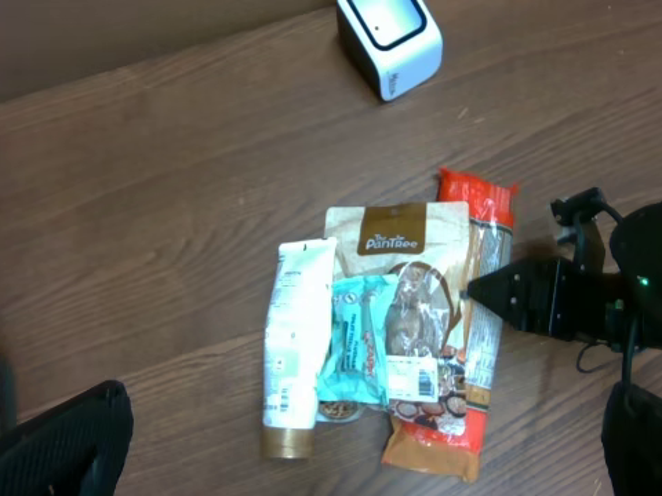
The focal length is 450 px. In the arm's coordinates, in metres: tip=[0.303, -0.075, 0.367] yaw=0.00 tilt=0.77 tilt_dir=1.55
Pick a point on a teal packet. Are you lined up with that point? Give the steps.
Teal packet: pixel (353, 380)
Spot straight below the gripper: (352, 395)
Offset right in the image ~ 0.001 m
Offset up in the image ~ 0.013 m
Image right, in the arm's axes = (cos(yaw), sin(yaw)) = (cos(0.00), sin(0.00)) = (1.000, 0.000)
Image up, in the arm's axes = (-sin(yaw), cos(yaw)) = (0.000, 1.000)
Move = offset right * image right + offset up * image up = 0.001 * (1.000, 0.000) + 0.013 * (0.000, 1.000) = (0.001, 0.013) m
Target = tip + move = (0.303, -0.075) + (0.001, 0.013) = (0.304, -0.062) m
Length of the move = sqrt(0.001**2 + 0.013**2) = 0.013 m
Lined up (within 0.02 m)? 0.013 < 0.02, so yes
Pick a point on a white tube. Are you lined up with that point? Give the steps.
White tube: pixel (298, 317)
Spot straight below the gripper: (352, 395)
Offset right in the image ~ -0.054 m
Offset up in the image ~ 0.074 m
Image right, in the arm's axes = (cos(yaw), sin(yaw)) = (cos(0.00), sin(0.00)) = (1.000, 0.000)
Image up, in the arm's axes = (-sin(yaw), cos(yaw)) = (0.000, 1.000)
Move = offset right * image right + offset up * image up = -0.054 * (1.000, 0.000) + 0.074 * (0.000, 1.000) = (-0.054, 0.074) m
Target = tip + move = (0.303, -0.075) + (-0.054, 0.074) = (0.249, -0.001) m
Length of the move = sqrt((-0.054)**2 + 0.074**2) = 0.092 m
Lined up (within 0.02 m)? 0.092 >= 0.02, so no
